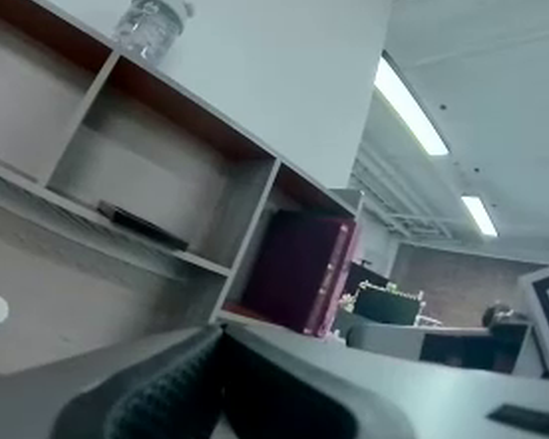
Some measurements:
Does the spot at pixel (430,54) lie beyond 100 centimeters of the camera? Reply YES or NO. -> YES
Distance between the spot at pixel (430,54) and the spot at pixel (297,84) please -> Around 189.8 centimeters.
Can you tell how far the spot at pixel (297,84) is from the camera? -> 70.3 centimeters or so.
